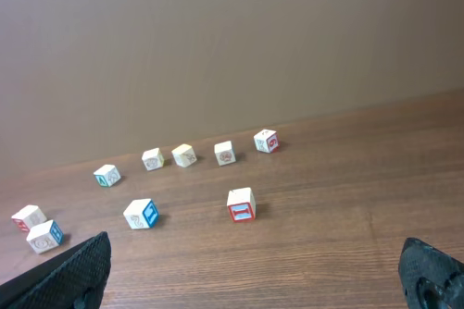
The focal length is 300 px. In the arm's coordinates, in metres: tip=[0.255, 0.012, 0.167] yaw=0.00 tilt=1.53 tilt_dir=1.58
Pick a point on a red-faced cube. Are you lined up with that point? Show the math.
Red-faced cube: at (241, 205)
Going straight down, the gripper lands: below the image
Offset right in the image ≈ -0.057 m
Offset up in the image ≈ 0.232 m
Image right, in the arm's axes = (cos(yaw), sin(yaw)) = (cos(0.00), sin(0.00)) = (1.000, 0.000)
Image up, in the arm's axes = (-sin(yaw), cos(yaw)) = (0.000, 1.000)
Move = offset right * image right + offset up * image up = -0.057 * (1.000, 0.000) + 0.232 * (0.000, 1.000) = (-0.057, 0.232) m
Target = tip + move = (0.255, 0.012) + (-0.057, 0.232) = (0.198, 0.244) m
Distance to move = sqrt((-0.057)^2 + 0.232^2) = 0.239 m
Lined up (within 0.02 m)? 0.239 >= 0.02, so no
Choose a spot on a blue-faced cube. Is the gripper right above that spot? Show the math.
Blue-faced cube: at (140, 214)
Going straight down, the gripper lands: below the image
Offset right in the image ≈ -0.199 m
Offset up in the image ≈ 0.249 m
Image right, in the arm's axes = (cos(yaw), sin(yaw)) = (cos(0.00), sin(0.00)) = (1.000, 0.000)
Image up, in the arm's axes = (-sin(yaw), cos(yaw)) = (0.000, 1.000)
Move = offset right * image right + offset up * image up = -0.199 * (1.000, 0.000) + 0.249 * (0.000, 1.000) = (-0.199, 0.249) m
Target = tip + move = (0.255, 0.012) + (-0.199, 0.249) = (0.056, 0.261) m
Distance to move = sqrt((-0.199)^2 + 0.249^2) = 0.319 m
Lined up (within 0.02 m)? 0.319 >= 0.02, so no
